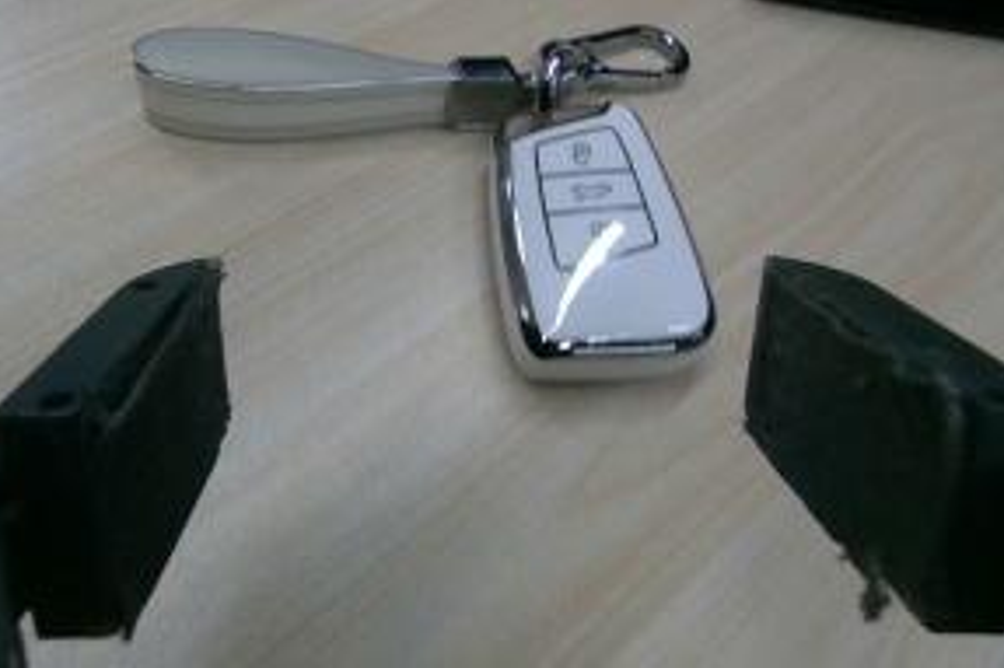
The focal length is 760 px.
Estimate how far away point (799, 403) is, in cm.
8.4
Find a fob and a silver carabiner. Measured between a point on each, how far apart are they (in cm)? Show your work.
Fob: pixel (603, 285), depth ≈ 14.7 cm
Silver carabiner: pixel (575, 71), depth ≈ 19.6 cm
Gap across the image ≈ 5.3 cm
Depth gap = 19.6 - 14.7 = 4.9 cm
Total distance = sqrt(gap across the image^2 + depth gap^2) = sqrt(5.3^2 + 4.9^2) = 7.2 cm
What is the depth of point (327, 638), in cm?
11.8
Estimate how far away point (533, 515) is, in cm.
13.3
